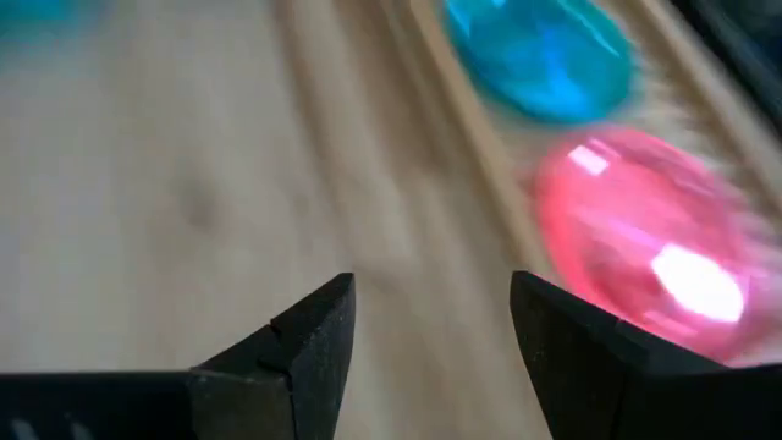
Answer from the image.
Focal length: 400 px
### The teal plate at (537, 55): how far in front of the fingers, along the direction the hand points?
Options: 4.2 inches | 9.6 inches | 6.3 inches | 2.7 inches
9.6 inches

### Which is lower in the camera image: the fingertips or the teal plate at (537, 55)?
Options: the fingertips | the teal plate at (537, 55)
the fingertips

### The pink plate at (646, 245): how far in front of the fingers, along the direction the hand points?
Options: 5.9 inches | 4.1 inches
5.9 inches

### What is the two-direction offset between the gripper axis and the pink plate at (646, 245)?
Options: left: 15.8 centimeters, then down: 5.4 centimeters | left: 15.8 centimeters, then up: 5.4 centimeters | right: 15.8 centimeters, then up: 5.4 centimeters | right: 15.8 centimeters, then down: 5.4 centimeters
right: 15.8 centimeters, then down: 5.4 centimeters

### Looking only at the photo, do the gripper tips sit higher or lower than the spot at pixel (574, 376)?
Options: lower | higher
higher

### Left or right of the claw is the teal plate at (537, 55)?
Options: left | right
right

